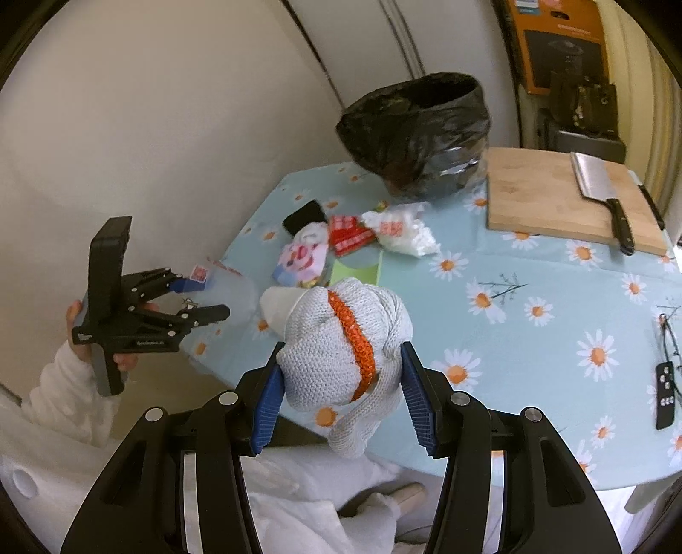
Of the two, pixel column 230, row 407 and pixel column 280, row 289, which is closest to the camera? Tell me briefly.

That would be pixel column 230, row 407.

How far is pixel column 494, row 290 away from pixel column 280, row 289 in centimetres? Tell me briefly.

My estimate is 29.0 cm.

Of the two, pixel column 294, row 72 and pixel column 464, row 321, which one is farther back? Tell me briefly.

It would be pixel column 294, row 72.

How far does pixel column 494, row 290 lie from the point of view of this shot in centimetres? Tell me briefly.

It's roughly 29.2 cm from the lens.

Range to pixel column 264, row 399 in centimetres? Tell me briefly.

That's 8.1 cm.

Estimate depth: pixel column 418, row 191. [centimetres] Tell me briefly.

38.1 cm.

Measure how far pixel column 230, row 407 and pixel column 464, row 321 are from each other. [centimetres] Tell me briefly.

roughly 28.5 cm

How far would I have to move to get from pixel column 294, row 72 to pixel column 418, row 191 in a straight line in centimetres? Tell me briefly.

84.8 cm or so.

